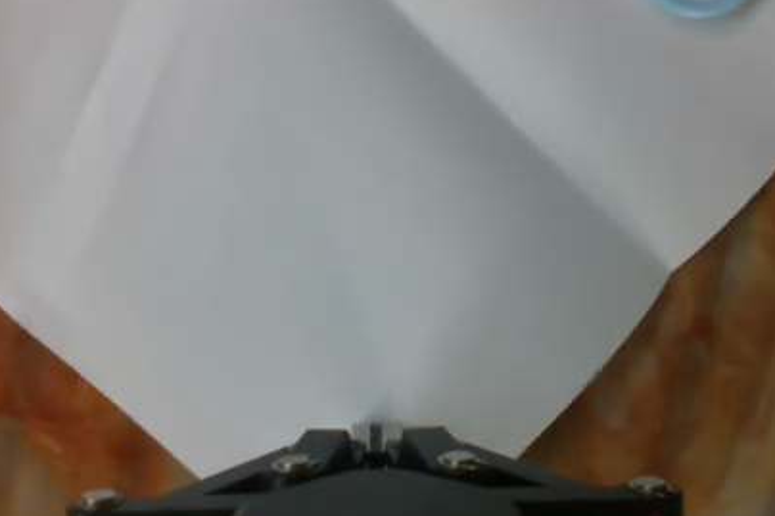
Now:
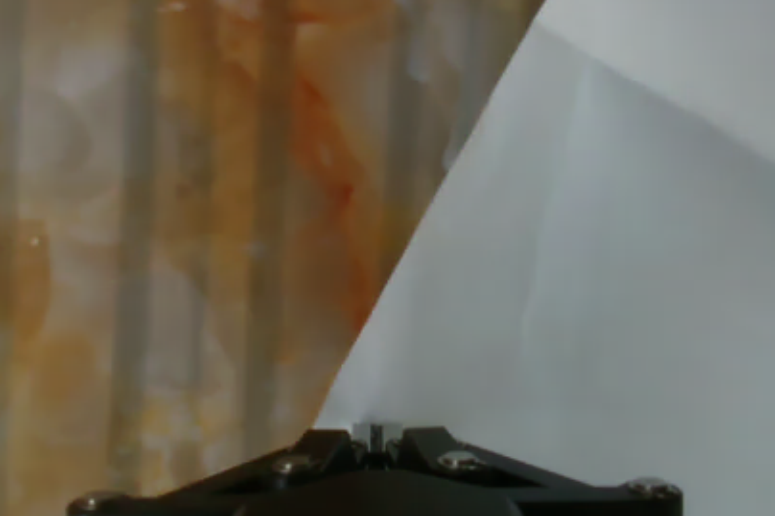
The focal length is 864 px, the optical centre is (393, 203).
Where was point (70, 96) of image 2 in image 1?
out of view
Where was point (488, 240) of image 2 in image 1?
[77, 7]
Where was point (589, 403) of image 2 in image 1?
[149, 195]
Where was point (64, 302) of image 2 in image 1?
out of view
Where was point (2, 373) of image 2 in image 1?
out of view
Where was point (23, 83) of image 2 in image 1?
out of view
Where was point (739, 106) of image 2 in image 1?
out of view
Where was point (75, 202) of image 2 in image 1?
out of view
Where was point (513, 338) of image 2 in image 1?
[84, 112]
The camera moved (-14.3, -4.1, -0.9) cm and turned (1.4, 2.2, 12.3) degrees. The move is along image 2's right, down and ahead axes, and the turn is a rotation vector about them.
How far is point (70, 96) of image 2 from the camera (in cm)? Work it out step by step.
Match in image 1: out of view, so can't triangulate
Depth: about 25.8 cm
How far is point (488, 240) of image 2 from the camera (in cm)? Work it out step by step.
Match in image 1: (77, 7)
Lens distortion: small
Corrected for the turn = (77, 7) rotated by (-1.4, -2.2, -12.3) degrees = (8, 102)
Shift in x = 8 - 488 = -480 px
Pixels from centre = 8 - 393 = -385 px
Depth = (focal length * move right - pixels from centre * move ahead) / shift = (864 * (-14.3) - (-385) * (-0.9)) / (-480) = (-12355.2 - 346.5) / (-480) = -12701.7 / (-480) = 26.5 cm
